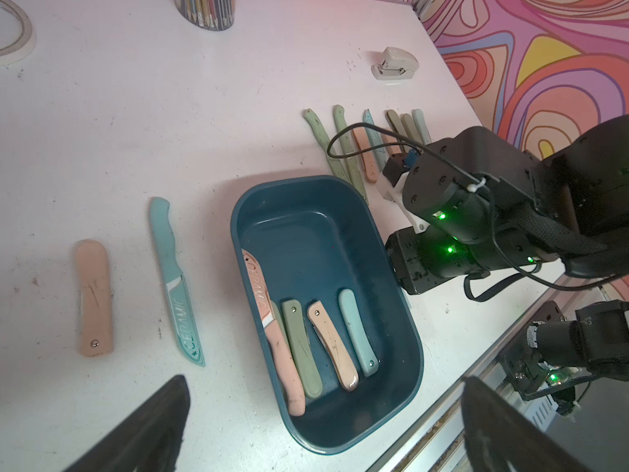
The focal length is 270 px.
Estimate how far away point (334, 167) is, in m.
0.40
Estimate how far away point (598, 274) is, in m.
0.18
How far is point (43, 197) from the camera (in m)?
0.26
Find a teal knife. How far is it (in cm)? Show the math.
Pixel: (174, 280)
Endpoints: (155, 197), (193, 362)
Size in pixels = sqrt((193 - 155)**2 + (362 - 197)**2) = 169 px
True size ~ 16.4 cm
Distance = focal length * true size / size in pixels = 270 * 16.4 / 169 = 26.2 cm
